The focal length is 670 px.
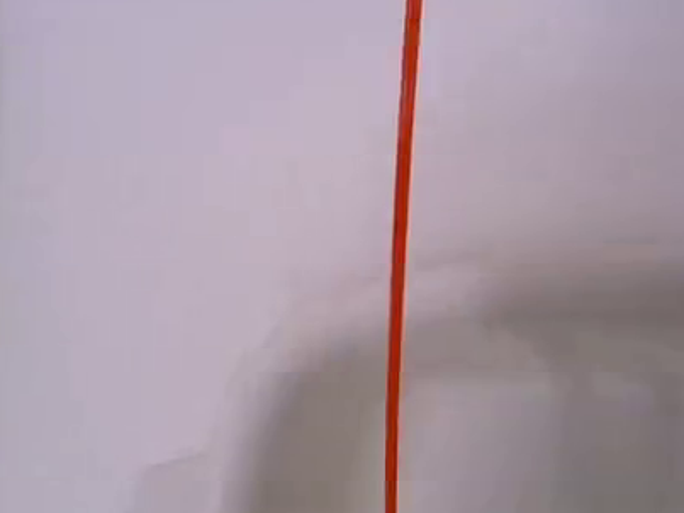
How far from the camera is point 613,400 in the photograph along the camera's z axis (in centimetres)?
14.2

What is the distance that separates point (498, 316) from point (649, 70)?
6.6cm

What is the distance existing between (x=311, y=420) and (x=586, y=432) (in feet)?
0.238

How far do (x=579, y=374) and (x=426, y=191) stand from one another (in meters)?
0.060

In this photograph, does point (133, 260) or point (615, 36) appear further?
point (133, 260)

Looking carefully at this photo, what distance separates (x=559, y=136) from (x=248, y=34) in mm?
97

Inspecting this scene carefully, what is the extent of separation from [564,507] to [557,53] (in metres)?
0.107

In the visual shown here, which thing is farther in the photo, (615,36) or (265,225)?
(265,225)

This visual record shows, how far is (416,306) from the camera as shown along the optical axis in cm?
16.8

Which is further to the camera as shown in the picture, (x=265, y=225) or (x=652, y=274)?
(x=265, y=225)

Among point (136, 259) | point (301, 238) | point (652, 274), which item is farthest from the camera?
point (136, 259)

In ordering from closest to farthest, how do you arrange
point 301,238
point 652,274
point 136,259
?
point 652,274 < point 301,238 < point 136,259

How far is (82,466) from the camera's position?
21.4cm

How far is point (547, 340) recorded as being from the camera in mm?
148

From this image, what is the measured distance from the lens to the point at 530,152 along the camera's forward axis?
0.530 ft

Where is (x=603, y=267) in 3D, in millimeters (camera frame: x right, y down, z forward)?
(60, 2, 149)

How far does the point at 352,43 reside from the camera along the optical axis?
188 mm

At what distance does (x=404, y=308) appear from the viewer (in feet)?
0.547

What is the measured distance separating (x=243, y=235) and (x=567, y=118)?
0.308 ft

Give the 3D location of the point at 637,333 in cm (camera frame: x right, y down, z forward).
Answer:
(6.4, 1.7, 13.9)

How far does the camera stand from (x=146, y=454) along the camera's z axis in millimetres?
203

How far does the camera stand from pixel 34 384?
227 millimetres

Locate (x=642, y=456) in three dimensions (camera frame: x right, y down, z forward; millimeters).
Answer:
(66, 44, 138)
